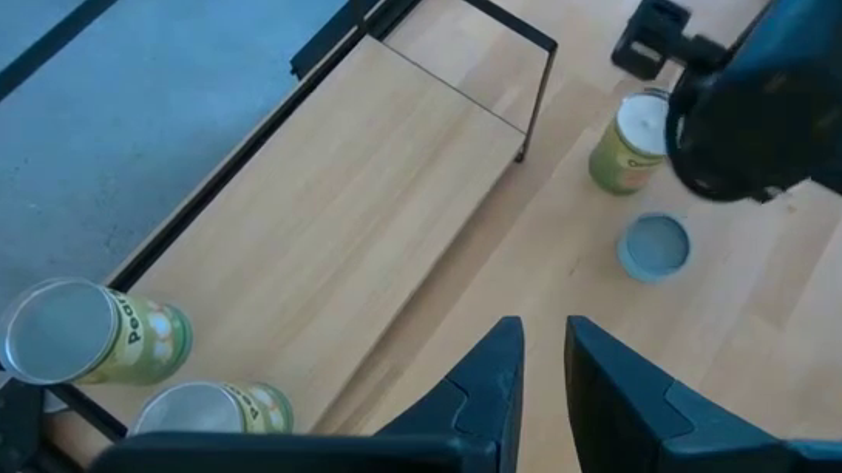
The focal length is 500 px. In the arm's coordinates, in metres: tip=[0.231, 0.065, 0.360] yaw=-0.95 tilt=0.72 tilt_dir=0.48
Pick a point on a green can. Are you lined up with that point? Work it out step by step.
Green can: pixel (85, 334)
Spot straight below the gripper: (457, 417)
Offset right in the image ≈ -0.249 m
Offset up in the image ≈ 0.043 m
Image right, in the arm's axes = (cos(yaw), sin(yaw)) = (cos(-0.95), sin(-0.95)) = (0.582, -0.813)
Image up, in the arm's axes = (-sin(yaw), cos(yaw)) = (0.813, 0.582)
Move = offset right × image right + offset up × image up = -0.249 × (0.582, -0.813) + 0.043 × (0.813, 0.582) = (-0.110, 0.227) m
Target = tip + move = (0.231, 0.065) + (-0.110, 0.227) = (0.121, 0.292) m
Distance to move = √((-0.110)² + 0.227²) = 0.252 m
Lined up (within 0.02 m)? 0.252 ≥ 0.02, so no
